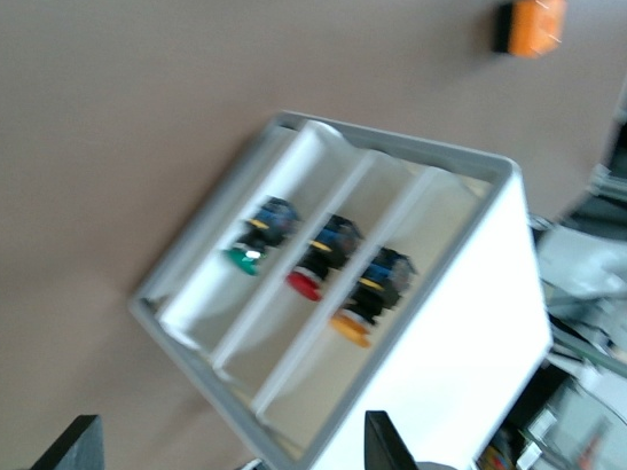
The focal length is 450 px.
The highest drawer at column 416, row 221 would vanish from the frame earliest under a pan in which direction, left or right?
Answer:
left
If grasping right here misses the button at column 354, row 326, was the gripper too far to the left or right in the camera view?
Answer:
left
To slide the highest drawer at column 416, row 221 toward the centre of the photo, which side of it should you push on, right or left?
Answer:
right
